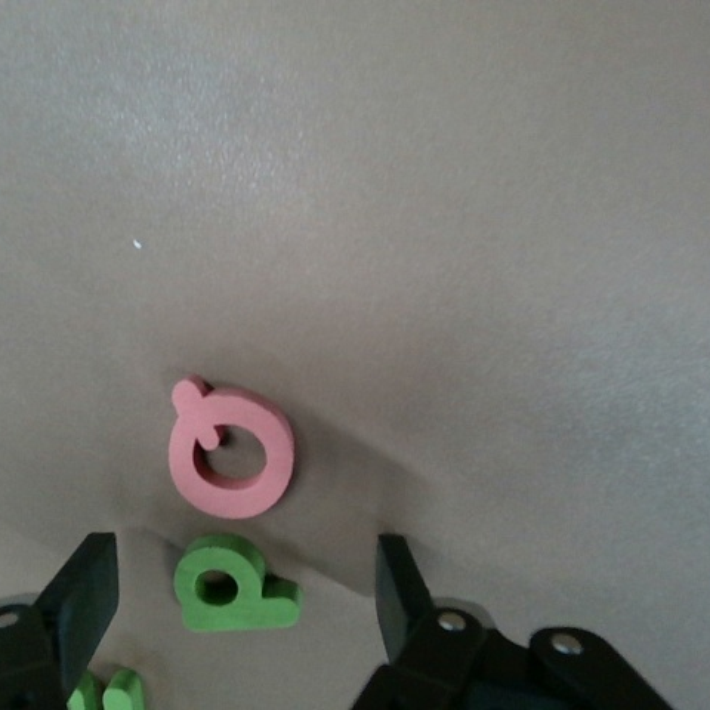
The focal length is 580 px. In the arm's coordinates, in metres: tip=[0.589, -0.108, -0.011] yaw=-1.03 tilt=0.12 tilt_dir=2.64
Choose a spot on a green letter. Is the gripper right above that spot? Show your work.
Green letter: at (232, 585)
Spot straight below the gripper: (245, 578)
Error right in the image ≈ -0.003 m
Error up in the image ≈ 0.001 m
Image right, in the arm's axes = (cos(yaw), sin(yaw)) = (cos(-1.03), sin(-1.03)) = (0.515, -0.857)
Image up, in the arm's axes = (-sin(yaw), cos(yaw)) = (0.857, 0.515)
Move = error right × image right + error up × image up = -0.003 × (0.515, -0.857) + 0.001 × (0.857, 0.515) = (-0.001, 0.003) m
Target = tip + move = (0.589, -0.108) + (-0.001, 0.003) = (0.588, -0.105) m
Distance to move = √((-0.001)² + 0.003²) = 0.003 m
Lined up (within 0.02 m)? 0.003 < 0.02, so yes
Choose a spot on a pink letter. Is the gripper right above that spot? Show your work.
Pink letter: at (232, 451)
Spot straight below the gripper: (245, 578)
Error right in the image ≈ 0.000 m
Error up in the image ≈ 0.040 m
Image right, in the arm's axes = (cos(yaw), sin(yaw)) = (cos(-1.03), sin(-1.03)) = (0.515, -0.857)
Image up, in the arm's axes = (-sin(yaw), cos(yaw)) = (0.857, 0.515)
Move = error right × image right + error up × image up = 0.000 × (0.515, -0.857) + 0.040 × (0.857, 0.515) = (0.034, 0.021) m
Target = tip + move = (0.589, -0.108) + (0.034, 0.021) = (0.623, -0.087) m
Distance to move = √(0.034² + 0.021²) = 0.040 m
Lined up (within 0.02 m)? 0.040 ≥ 0.02, so no
